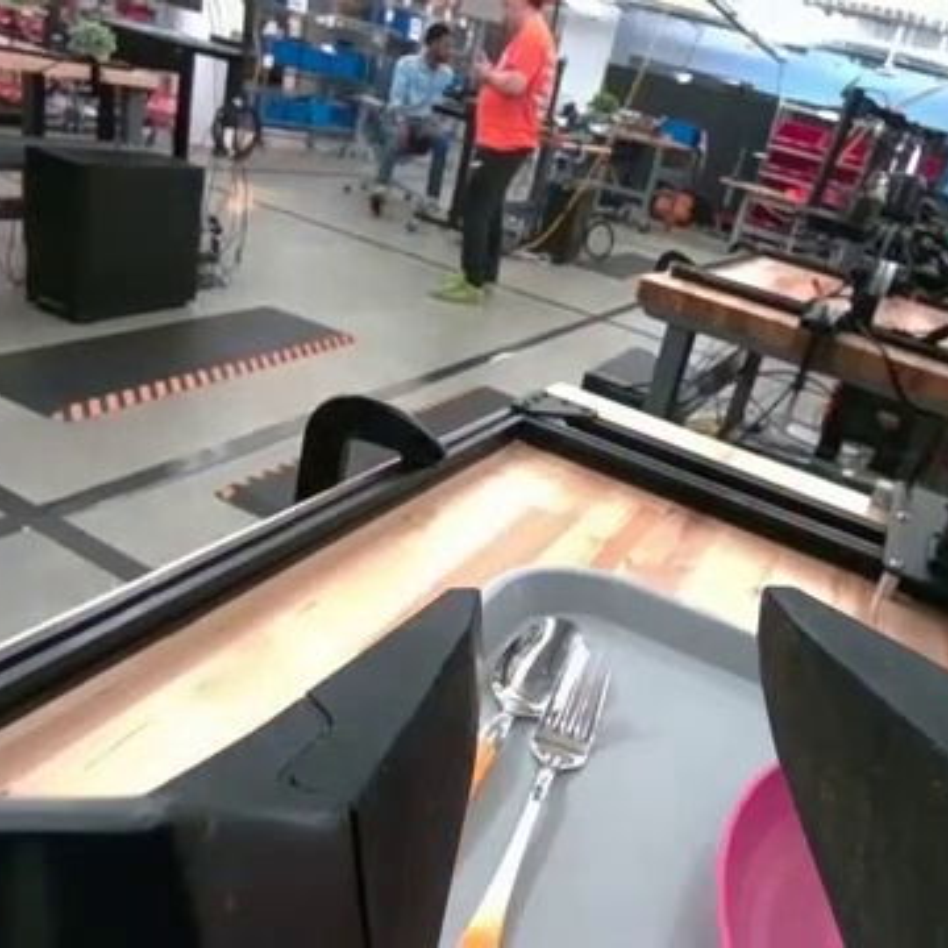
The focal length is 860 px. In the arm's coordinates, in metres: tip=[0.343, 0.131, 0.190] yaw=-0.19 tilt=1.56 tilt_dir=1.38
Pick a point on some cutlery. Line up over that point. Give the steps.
Cutlery: pixel (562, 741)
Spot straight below the gripper: below the picture
Offset right in the picture ~ 0.035 m
Offset up in the picture ~ 0.215 m
Picture right, in the arm's axes = (cos(yaw), sin(yaw)) = (cos(-0.19), sin(-0.19)) = (0.982, -0.189)
Picture up, in the arm's axes = (-sin(yaw), cos(yaw)) = (0.189, 0.982)
Move = offset right * picture right + offset up * picture up = 0.035 * (0.982, -0.189) + 0.215 * (0.189, 0.982) = (0.075, 0.205) m
Target = tip + move = (0.343, 0.131) + (0.075, 0.205) = (0.418, 0.336) m
Length of the move = sqrt(0.075**2 + 0.205**2) = 0.218 m
Already lined up (within 0.02 m)? 0.218 >= 0.02, so no
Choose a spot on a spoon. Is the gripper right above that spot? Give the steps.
Spoon: pixel (533, 657)
Spot straight below the gripper: below the picture
Offset right in the picture ~ 0.018 m
Offset up in the picture ~ 0.261 m
Picture right, in the arm's axes = (cos(yaw), sin(yaw)) = (cos(-0.19), sin(-0.19)) = (0.982, -0.189)
Picture up, in the arm's axes = (-sin(yaw), cos(yaw)) = (0.189, 0.982)
Move = offset right * picture right + offset up * picture up = 0.018 * (0.982, -0.189) + 0.261 * (0.189, 0.982) = (0.067, 0.253) m
Target = tip + move = (0.343, 0.131) + (0.067, 0.253) = (0.410, 0.384) m
Length of the move = sqrt(0.067**2 + 0.253**2) = 0.262 m
Lined up (within 0.02 m)? 0.262 >= 0.02, so no
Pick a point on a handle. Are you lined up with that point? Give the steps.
Handle: pixel (504, 722)
Spot straight below the gripper: below the picture
Offset right in the picture ~ 0.008 m
Offset up in the picture ~ 0.221 m
Picture right, in the arm's axes = (cos(yaw), sin(yaw)) = (cos(-0.19), sin(-0.19)) = (0.982, -0.189)
Picture up, in the arm's axes = (-sin(yaw), cos(yaw)) = (0.189, 0.982)
Move = offset right * picture right + offset up * picture up = 0.008 * (0.982, -0.189) + 0.221 * (0.189, 0.982) = (0.050, 0.216) m
Target = tip + move = (0.343, 0.131) + (0.050, 0.216) = (0.393, 0.347) m
Length of the move = sqrt(0.050**2 + 0.216**2) = 0.222 m
Lined up (within 0.02 m)? 0.222 >= 0.02, so no
